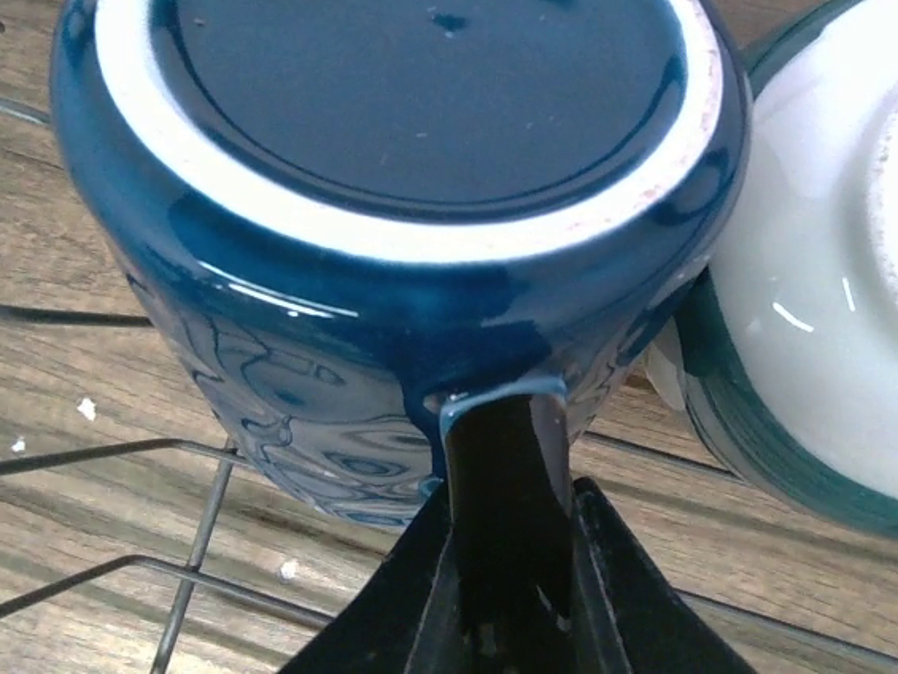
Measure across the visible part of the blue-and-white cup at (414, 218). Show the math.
Real size ≈ 6.7 cm
Opposite edges: (96, 218), (723, 218)
Apparent size = 723 - 96 = 627 px
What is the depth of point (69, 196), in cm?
18.6
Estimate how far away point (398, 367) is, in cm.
6.4
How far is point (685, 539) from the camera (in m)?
0.167
